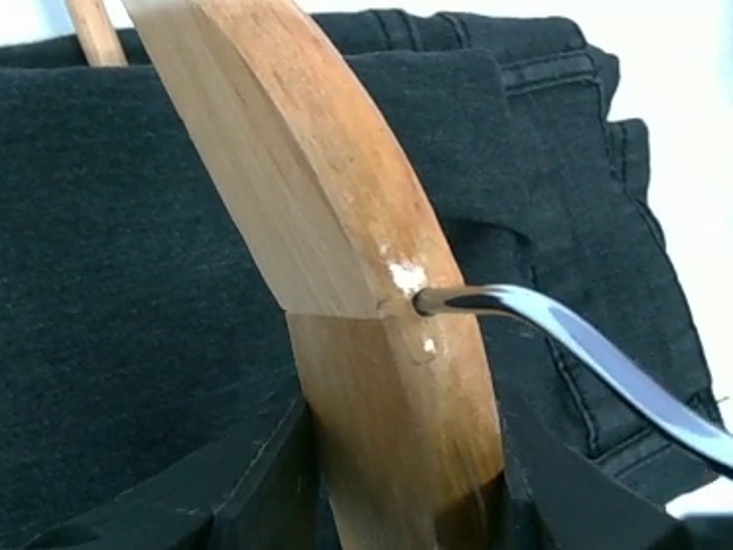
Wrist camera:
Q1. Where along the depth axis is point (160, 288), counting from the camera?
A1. 20.5 centimetres

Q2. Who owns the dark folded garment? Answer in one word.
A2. Unknown

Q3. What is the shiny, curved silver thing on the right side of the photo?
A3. It is a curved metal hook, like the hook of a clothes hanger.

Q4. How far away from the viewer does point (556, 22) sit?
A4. 24.3 centimetres

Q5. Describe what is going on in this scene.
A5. A wooden hanger with a metal hook is in the foreground, between the dark jaws of a gripper. Behind it are folded dark trousers with visible seams, lying on a white surface.

